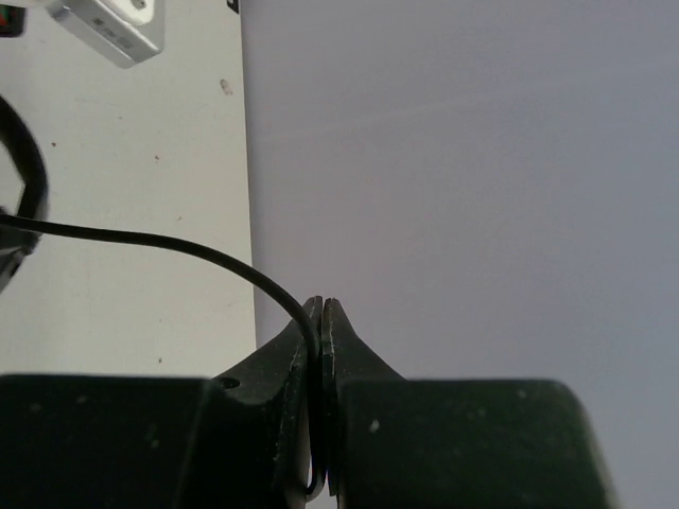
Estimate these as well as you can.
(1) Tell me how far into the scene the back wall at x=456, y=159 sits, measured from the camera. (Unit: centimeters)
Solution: Roughly 62.6 centimeters from the viewpoint.
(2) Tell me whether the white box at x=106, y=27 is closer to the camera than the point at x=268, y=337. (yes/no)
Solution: yes
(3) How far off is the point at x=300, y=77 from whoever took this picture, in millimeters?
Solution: Somewhere near 735 millimeters.
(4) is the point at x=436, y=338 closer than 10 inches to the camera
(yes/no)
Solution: no
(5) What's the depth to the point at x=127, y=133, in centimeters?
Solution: I'd estimate 54.8 centimeters.
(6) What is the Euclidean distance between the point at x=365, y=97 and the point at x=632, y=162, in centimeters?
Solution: It comes to 39.8 centimeters.
